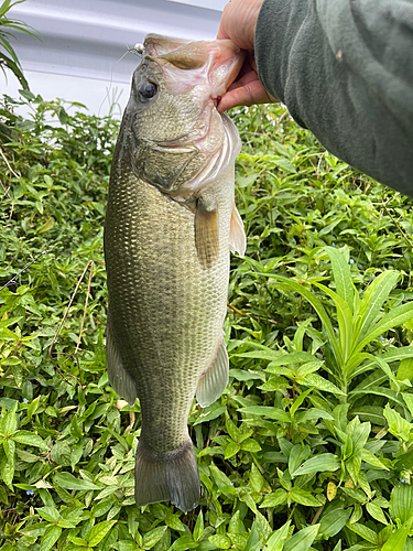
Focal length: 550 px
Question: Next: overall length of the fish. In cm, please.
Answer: 39.8 centimeters

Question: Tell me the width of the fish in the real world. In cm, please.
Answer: 11.7 centimeters

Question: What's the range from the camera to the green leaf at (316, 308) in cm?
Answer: 59.5 centimeters

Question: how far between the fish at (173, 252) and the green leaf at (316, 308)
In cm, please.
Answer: 19.8 centimeters

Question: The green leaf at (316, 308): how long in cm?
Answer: 12.1 centimeters

